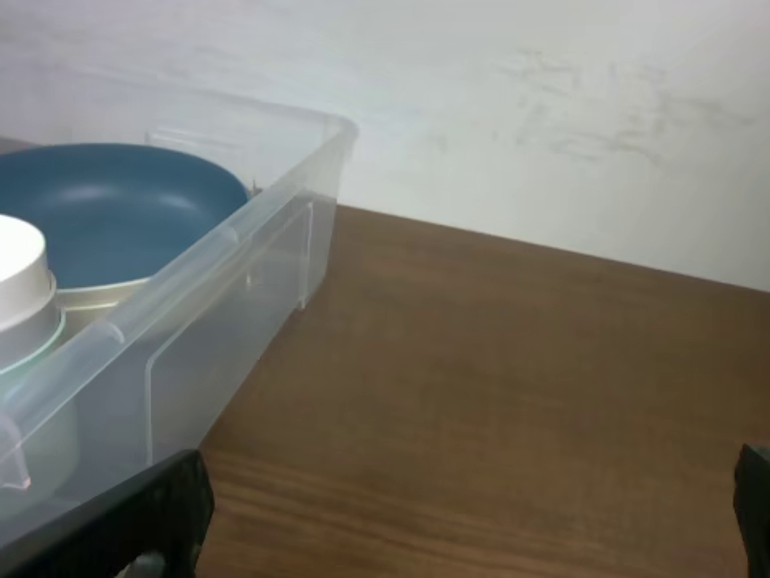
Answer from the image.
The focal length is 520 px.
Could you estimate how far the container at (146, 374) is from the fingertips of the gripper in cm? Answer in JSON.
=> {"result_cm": 17.1}
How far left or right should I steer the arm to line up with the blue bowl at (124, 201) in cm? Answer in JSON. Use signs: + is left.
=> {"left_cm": 28.1}
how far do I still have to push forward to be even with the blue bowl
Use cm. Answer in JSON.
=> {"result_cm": 34.5}
